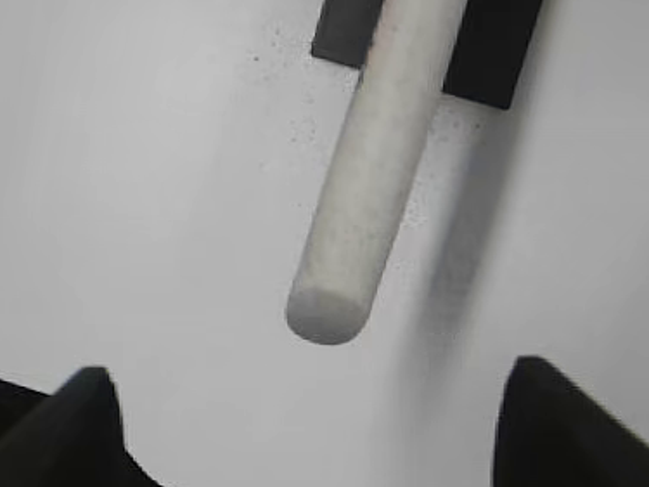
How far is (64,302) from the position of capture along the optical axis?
0.344 meters

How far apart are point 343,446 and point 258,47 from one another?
0.527 feet

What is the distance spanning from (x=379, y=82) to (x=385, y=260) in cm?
3.9

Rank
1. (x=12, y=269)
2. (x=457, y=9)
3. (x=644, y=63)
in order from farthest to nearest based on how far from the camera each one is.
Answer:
(x=12, y=269), (x=644, y=63), (x=457, y=9)

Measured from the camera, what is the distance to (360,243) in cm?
18.1

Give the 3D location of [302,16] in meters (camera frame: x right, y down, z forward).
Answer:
(-0.009, -0.087, 0.327)

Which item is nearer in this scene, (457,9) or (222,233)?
(457,9)

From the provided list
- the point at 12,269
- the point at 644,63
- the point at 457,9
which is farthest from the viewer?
the point at 12,269

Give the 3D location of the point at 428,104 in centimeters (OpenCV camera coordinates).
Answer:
(2.2, -3.0, 18.4)

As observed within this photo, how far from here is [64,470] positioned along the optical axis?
0.095 m

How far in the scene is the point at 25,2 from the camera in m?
0.336

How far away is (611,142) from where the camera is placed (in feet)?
1.054

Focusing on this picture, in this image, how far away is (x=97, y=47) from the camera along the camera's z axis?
33.5 cm

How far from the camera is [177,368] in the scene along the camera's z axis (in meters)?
0.342

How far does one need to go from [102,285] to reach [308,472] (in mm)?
112

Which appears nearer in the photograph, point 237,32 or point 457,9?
point 457,9

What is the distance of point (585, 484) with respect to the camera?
89 millimetres

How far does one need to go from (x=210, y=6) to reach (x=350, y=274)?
0.185 meters

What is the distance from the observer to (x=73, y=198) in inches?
13.39

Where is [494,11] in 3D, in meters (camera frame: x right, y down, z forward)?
(0.063, -0.086, 0.317)

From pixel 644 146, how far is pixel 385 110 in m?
0.176
